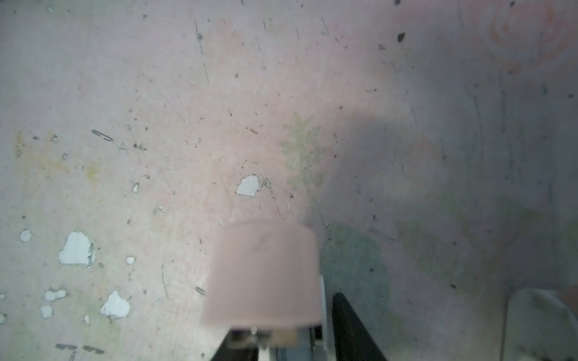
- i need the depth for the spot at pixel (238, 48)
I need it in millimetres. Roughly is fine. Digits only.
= 100
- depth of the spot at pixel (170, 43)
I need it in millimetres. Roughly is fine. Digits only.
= 103
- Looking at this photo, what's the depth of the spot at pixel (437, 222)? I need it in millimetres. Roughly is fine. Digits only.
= 95
